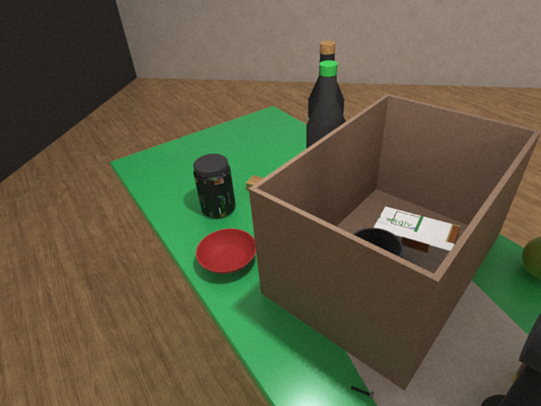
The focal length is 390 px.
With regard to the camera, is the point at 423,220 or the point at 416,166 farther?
the point at 416,166

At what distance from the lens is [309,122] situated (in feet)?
2.358

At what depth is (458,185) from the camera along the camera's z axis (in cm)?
72.9

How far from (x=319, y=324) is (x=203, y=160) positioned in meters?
0.392

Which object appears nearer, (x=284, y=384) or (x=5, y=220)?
(x=284, y=384)

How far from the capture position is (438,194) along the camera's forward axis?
2.518 ft

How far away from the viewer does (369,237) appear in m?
0.616

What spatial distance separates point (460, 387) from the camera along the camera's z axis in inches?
20.42

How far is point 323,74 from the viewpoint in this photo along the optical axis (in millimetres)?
657

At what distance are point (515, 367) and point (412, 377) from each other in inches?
5.62

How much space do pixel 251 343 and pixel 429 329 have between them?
25.7 cm

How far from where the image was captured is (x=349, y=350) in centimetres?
56.3

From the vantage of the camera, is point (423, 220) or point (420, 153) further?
point (420, 153)

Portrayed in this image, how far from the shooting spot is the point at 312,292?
0.551m

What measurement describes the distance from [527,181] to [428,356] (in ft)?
6.515

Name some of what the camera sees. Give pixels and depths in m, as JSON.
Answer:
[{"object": "box", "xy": [420, 237], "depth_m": 0.621}, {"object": "bowl", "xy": [226, 250], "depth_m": 0.743}, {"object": "jar", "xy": [214, 185], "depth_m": 0.768}]

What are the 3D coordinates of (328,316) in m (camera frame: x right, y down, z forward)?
(0.083, 0.161, 0.553)

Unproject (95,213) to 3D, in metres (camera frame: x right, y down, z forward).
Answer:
(-0.958, 0.057, 2.130)
